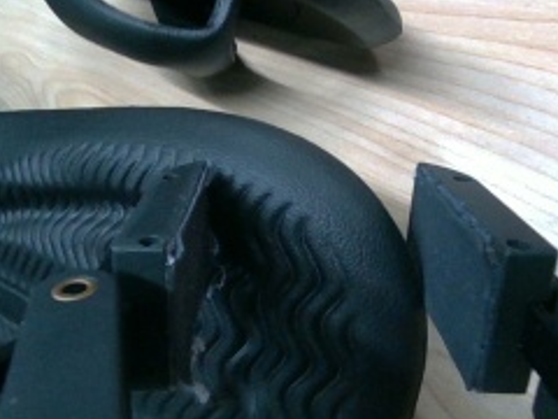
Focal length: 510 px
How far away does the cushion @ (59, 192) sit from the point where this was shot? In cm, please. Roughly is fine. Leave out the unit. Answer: 14
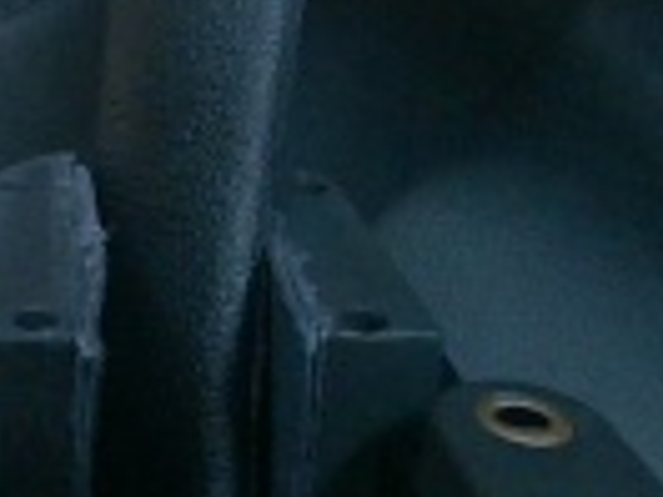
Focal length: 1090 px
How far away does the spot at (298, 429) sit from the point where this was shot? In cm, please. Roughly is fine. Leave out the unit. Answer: 8
